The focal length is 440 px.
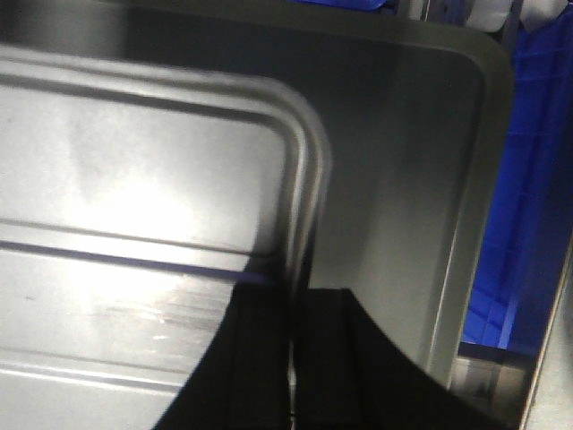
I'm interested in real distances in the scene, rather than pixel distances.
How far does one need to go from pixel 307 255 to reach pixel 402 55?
15.2 centimetres

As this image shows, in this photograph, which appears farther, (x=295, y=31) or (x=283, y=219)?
(x=295, y=31)

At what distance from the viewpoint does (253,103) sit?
116 millimetres

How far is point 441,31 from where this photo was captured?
253 mm

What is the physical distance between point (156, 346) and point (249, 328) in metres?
0.064

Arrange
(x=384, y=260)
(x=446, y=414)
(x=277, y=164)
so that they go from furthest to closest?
(x=384, y=260) > (x=277, y=164) > (x=446, y=414)

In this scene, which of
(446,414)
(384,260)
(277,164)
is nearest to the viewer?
(446,414)

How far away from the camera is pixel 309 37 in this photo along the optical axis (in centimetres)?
24.5

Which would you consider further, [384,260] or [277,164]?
[384,260]

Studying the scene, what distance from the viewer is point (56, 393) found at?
0.154 metres

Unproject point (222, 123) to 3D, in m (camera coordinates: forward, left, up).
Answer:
(0.122, 0.017, 0.022)

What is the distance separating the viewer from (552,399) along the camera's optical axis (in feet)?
0.724

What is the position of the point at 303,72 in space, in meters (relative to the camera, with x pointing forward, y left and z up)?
(0.266, -0.011, 0.077)

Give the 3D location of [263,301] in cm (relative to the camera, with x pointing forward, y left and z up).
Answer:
(10.4, 0.5, -2.4)

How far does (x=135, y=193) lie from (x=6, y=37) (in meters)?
0.103

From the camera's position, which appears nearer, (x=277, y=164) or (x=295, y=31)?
(x=277, y=164)

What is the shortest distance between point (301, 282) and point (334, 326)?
19 mm

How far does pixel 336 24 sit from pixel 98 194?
0.567 feet

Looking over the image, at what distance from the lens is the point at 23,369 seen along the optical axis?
152 millimetres

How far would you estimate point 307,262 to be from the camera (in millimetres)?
114

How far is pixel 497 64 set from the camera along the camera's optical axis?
22.3 cm

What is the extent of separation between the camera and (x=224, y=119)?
0.122 metres
